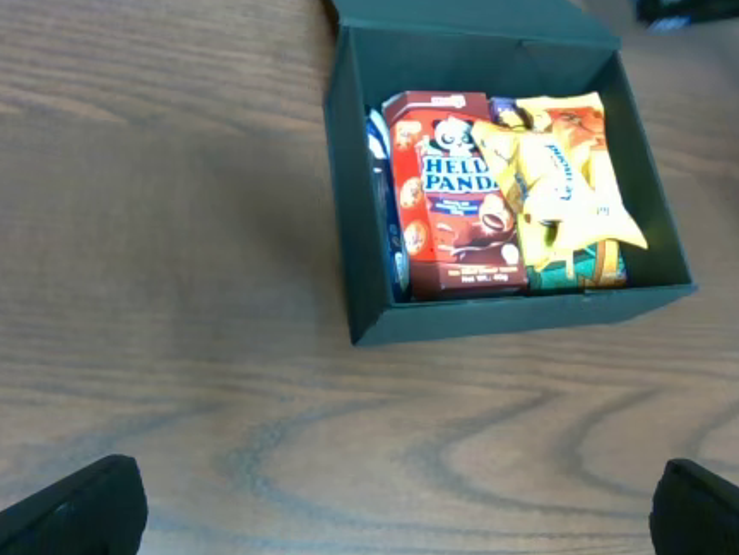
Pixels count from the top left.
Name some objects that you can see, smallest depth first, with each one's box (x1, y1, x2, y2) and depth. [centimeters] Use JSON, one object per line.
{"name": "yellow snack bag", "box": [491, 94, 647, 288], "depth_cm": 35.4}
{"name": "blue snack package", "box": [366, 110, 409, 301], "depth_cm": 36.9}

